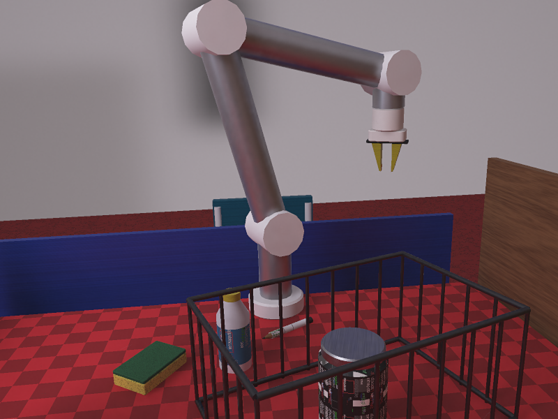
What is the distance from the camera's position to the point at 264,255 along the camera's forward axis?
98.3 cm

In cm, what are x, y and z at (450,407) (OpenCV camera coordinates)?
(25.6, 29.4, 70.9)

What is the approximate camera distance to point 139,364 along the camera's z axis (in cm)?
79.6

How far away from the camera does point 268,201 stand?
3.086 feet

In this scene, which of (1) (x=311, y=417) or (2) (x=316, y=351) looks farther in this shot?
(2) (x=316, y=351)

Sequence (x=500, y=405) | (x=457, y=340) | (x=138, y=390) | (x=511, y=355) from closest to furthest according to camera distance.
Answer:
(x=500, y=405)
(x=138, y=390)
(x=511, y=355)
(x=457, y=340)

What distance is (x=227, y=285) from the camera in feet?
4.049

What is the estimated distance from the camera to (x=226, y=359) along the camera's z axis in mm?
536

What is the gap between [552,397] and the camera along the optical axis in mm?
724

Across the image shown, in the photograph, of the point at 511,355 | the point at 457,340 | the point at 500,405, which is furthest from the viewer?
the point at 457,340

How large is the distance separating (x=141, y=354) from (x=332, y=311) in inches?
13.34

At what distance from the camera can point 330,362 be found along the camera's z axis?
0.584m

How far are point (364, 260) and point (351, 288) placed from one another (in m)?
0.482

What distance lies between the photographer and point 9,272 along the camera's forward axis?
1.163m

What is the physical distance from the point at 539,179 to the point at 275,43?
1.842 feet

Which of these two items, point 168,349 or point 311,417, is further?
point 168,349

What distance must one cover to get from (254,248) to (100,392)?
537 millimetres

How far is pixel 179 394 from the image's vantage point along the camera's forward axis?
2.486 feet

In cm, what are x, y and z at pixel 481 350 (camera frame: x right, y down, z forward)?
(36.4, 25.2, 85.6)

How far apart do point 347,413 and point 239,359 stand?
26.8 cm

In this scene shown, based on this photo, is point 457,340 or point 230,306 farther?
point 457,340

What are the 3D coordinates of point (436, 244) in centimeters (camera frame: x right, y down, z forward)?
(41.9, 9.4, 127.1)

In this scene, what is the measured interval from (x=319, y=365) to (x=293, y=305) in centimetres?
38.6
